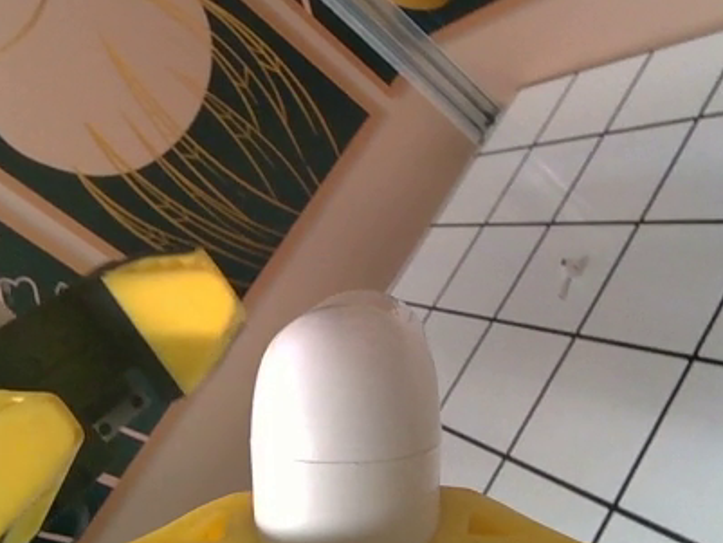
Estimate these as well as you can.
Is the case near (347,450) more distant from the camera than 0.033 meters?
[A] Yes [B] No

A

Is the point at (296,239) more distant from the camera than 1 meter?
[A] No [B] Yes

A

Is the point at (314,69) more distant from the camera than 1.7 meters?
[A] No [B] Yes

A

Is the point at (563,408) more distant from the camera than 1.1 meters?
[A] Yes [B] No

B

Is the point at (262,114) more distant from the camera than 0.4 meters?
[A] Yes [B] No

A

